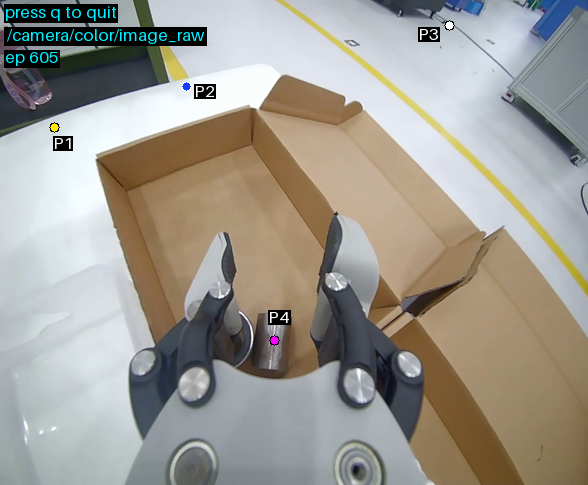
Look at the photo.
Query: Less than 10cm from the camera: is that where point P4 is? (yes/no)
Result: no
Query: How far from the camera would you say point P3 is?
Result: 232.1cm
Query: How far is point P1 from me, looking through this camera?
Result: 33.8cm
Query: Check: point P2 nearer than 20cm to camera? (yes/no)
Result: no
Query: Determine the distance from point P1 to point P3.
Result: 382.6cm
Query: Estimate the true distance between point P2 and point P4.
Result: 46.7cm
